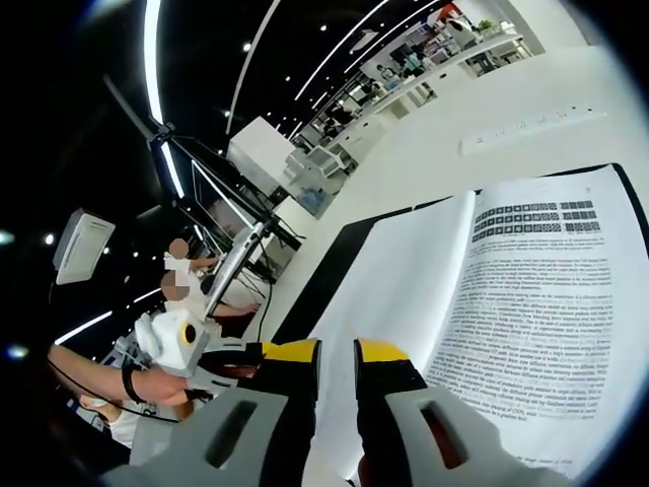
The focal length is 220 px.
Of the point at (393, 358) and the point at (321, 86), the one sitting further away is the point at (321, 86).
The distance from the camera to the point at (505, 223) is 14.0 cm.
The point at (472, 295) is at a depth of 13.4 cm.
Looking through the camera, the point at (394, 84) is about 377.5 cm away.
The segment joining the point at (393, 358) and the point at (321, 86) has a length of 596.8 cm.
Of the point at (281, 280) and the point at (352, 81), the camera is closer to the point at (281, 280).
